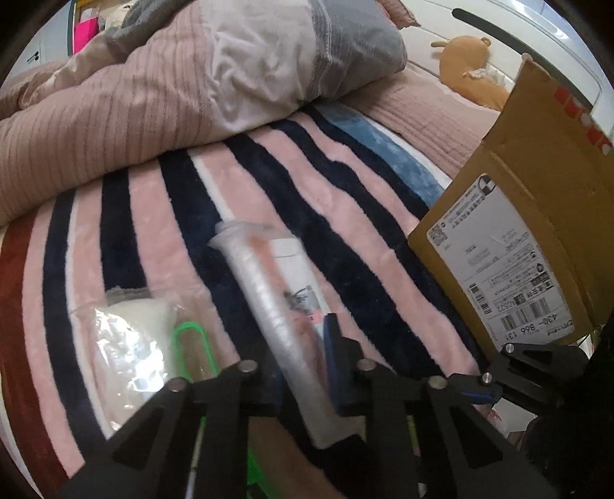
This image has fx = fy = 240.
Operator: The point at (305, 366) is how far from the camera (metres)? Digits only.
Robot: 0.103
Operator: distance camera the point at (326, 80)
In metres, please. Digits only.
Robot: 0.237
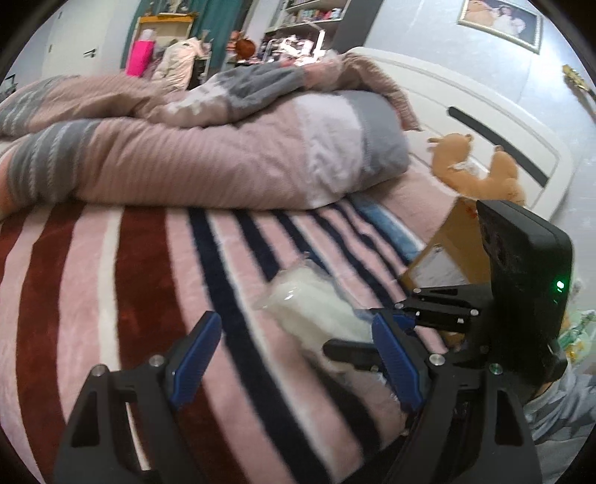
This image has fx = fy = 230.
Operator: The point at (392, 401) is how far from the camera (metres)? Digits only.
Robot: 0.201
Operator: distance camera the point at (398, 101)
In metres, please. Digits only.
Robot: 0.581
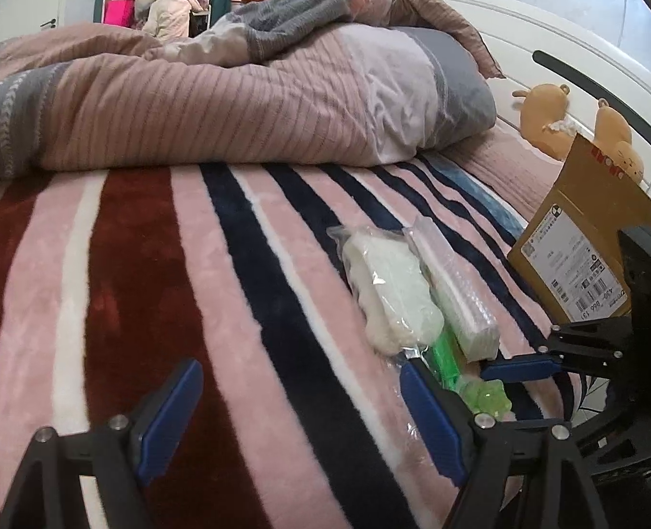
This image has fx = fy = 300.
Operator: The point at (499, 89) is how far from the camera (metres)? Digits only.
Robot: 0.759
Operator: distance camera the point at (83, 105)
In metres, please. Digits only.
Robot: 0.184
